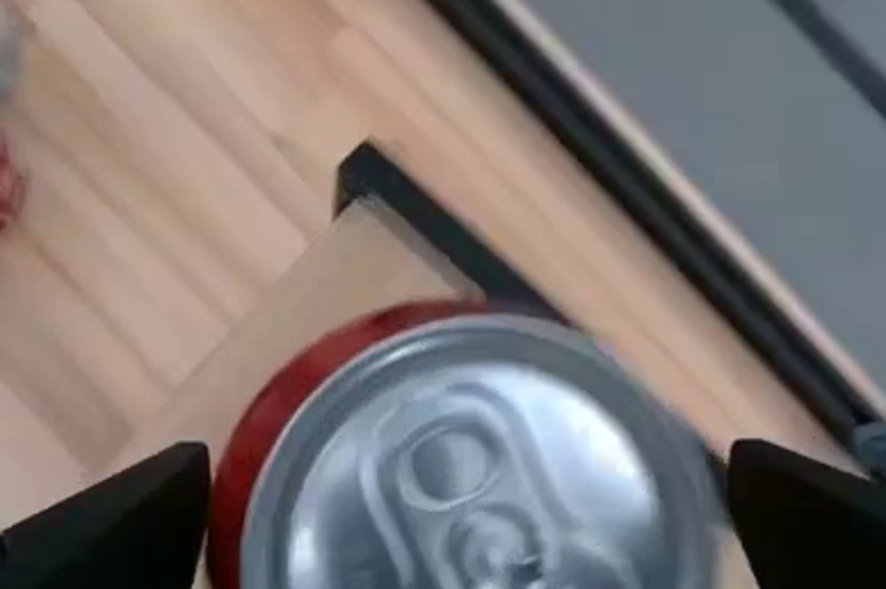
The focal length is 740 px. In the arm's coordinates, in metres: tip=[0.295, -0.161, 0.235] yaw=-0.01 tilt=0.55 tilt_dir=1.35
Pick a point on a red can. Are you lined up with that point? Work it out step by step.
Red can: at (469, 530)
Spot straight below the gripper: (479, 468)
Gap right in the image ≈ -0.004 m
Gap up in the image ≈ -0.009 m
Image right, in the arm's axes = (cos(yaw), sin(yaw)) = (cos(-0.01), sin(-0.01)) = (1.000, -0.010)
Image up, in the arm's axes = (-sin(yaw), cos(yaw)) = (0.010, 1.000)
Move = gap right · image right + gap up · image up = -0.004 · (1.000, -0.010) + (-0.009) · (0.010, 1.000) = (-0.004, -0.009) m
Goal = tip + move = (0.295, -0.161) + (-0.004, -0.009) = (0.291, -0.170) m
Length of the move = √((-0.004)² + (-0.009)²) = 0.010 m
Lined up (within 0.02 m)? 0.010 < 0.02, so yes
